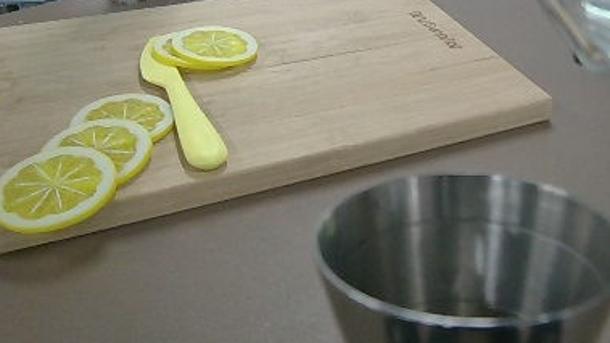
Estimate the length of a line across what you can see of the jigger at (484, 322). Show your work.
Real size ≈ 3.7 cm
Edges: (338, 322), (602, 322)
Size in the image = 602 − 338 = 264 px
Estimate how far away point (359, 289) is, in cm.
12.5
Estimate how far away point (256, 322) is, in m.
0.330
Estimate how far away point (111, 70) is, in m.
0.491
